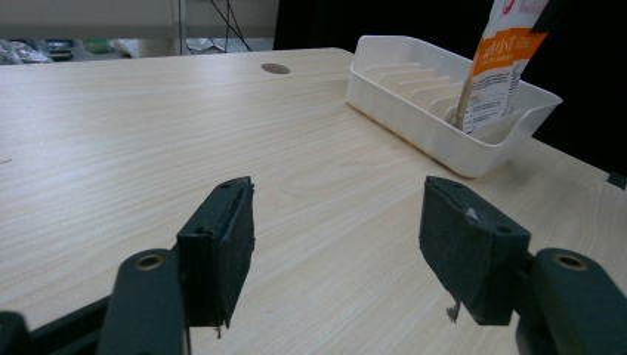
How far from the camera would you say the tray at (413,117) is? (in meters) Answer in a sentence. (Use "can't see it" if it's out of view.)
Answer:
Relative to the camera, the tray at (413,117) sits at a depth of 0.385 m.
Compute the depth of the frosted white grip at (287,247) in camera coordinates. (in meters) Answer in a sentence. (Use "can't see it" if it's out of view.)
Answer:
can't see it
